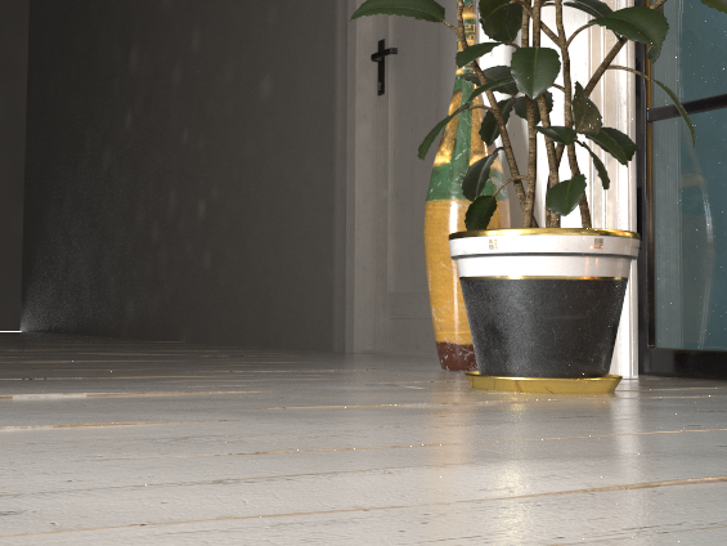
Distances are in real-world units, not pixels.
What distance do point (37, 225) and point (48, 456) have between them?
22.9 ft

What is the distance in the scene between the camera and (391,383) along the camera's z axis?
91.8 inches

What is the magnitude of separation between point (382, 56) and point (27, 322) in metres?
4.56

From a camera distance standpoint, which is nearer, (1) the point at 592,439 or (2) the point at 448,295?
(1) the point at 592,439

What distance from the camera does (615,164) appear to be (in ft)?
9.40

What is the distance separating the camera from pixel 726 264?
2.66 m

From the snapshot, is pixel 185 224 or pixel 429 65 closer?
pixel 429 65

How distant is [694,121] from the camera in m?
2.75

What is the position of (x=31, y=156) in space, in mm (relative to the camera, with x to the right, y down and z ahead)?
(-2359, -827, 7911)

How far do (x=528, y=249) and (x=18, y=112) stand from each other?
22.1 ft

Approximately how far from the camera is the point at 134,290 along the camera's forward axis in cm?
609

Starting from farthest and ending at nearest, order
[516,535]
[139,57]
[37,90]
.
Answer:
[37,90] > [139,57] > [516,535]

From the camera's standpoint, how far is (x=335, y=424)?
4.71 ft

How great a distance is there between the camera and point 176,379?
2.32 metres

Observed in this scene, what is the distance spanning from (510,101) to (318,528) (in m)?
1.71

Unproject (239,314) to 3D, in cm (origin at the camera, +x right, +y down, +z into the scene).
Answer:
(-54, 18, 499)

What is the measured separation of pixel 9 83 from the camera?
8.04 m

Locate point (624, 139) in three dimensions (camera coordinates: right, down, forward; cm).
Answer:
(51, -26, 229)

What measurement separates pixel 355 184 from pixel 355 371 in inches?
61.9

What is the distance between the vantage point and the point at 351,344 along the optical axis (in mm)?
4273

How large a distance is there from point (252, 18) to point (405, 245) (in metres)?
1.46

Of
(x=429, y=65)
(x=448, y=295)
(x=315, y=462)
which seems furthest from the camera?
(x=429, y=65)

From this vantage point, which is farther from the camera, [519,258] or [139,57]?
[139,57]
